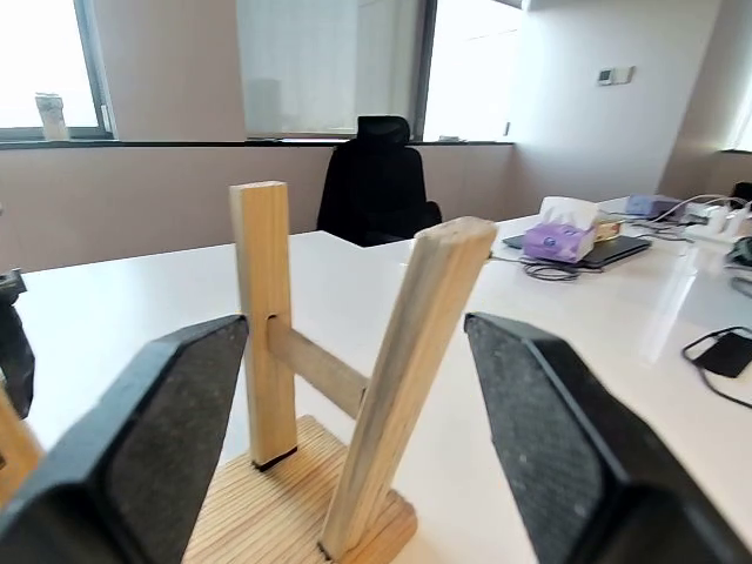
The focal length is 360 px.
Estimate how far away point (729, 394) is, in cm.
39.7
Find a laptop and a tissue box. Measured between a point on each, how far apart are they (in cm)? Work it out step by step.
Laptop: at (606, 253), depth ≈ 79.7 cm
Tissue box: at (552, 241), depth ≈ 75.6 cm
Offset across the image ≈ 14.3 cm
Depth offset = 79.7 - 75.6 = 4.1 cm
Total distance = sqrt(offset across the image^2 + depth offset^2) = sqrt(14.3^2 + 4.1^2) = 14.9 cm
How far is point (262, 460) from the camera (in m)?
0.27
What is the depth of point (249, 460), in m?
0.28
